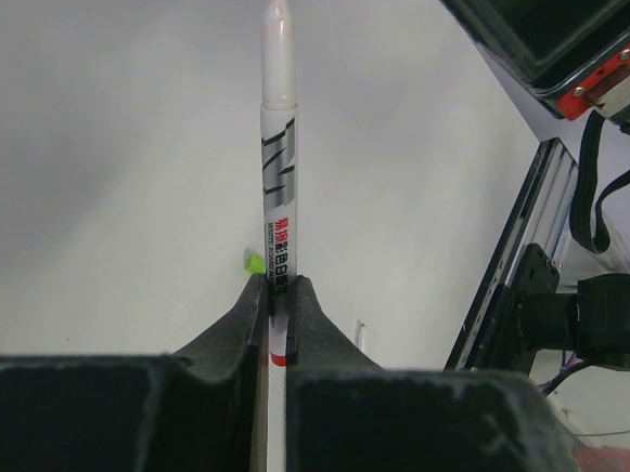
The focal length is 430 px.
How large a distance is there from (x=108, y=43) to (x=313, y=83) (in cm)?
17.4

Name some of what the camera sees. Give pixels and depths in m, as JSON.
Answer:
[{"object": "held pen", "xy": [279, 135], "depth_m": 0.108}]

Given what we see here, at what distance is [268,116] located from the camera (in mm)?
107

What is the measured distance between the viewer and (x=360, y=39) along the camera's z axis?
431mm

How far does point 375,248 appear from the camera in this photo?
1.319 ft

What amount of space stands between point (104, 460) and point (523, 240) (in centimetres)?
58.0

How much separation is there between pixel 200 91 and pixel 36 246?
0.160 m

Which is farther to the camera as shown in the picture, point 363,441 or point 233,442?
point 233,442

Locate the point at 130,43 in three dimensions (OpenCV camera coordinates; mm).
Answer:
(-132, -138, 298)

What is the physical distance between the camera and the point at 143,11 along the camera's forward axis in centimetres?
30.6

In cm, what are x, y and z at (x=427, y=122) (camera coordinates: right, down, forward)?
(12.4, -12.5, 47.1)

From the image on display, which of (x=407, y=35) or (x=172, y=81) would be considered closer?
(x=172, y=81)

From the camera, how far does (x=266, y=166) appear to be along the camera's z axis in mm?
113

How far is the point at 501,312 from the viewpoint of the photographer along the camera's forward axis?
0.484 meters

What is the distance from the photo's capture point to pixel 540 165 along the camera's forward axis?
60.4 centimetres

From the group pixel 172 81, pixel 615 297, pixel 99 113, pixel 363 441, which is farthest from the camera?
pixel 615 297

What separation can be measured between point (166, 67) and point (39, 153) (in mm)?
110

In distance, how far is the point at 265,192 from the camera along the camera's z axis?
4.65 inches
